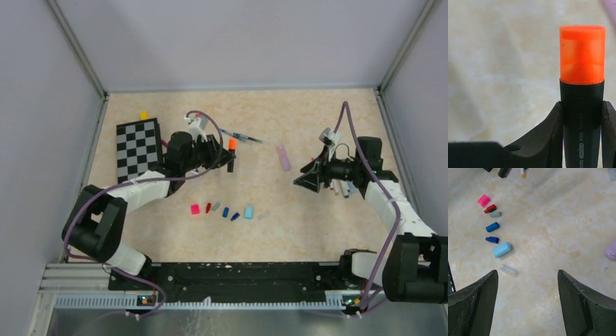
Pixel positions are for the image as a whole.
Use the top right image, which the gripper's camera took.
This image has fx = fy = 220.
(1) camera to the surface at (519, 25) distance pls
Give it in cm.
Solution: It's about 26.7 centimetres away.
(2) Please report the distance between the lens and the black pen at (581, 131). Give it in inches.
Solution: Its depth is about 5.5 inches.
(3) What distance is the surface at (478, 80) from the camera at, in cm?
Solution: The depth is 24.4 centimetres.
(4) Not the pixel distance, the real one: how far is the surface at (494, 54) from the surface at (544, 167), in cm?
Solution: Roughly 20.1 centimetres in a straight line.
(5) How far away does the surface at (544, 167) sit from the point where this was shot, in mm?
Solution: About 66 millimetres from the camera.
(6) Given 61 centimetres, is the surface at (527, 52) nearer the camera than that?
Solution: yes
